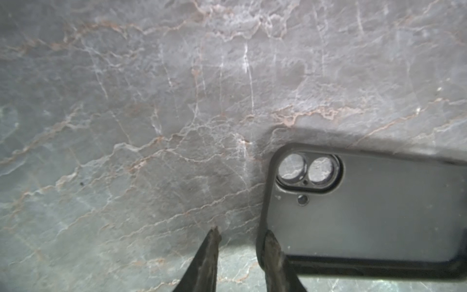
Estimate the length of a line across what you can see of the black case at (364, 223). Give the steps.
Physical size: about 7.5 cm
Edges: (359, 276), (373, 153)
Size in the image = sqrt((373 - 359)^2 + (276 - 153)^2) = 124 px
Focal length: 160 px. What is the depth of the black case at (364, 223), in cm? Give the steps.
Distance from the camera = focal length * physical size / size in the image = 160 * 7.5 / 124 = 9.7 cm
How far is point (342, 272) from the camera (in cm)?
10.3
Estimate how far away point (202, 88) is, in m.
0.084
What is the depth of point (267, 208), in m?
0.096
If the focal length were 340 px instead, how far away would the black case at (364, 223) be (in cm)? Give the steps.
Distance from the camera = focal length * physical size / size in the image = 340 * 7.5 / 124 = 20.6 cm
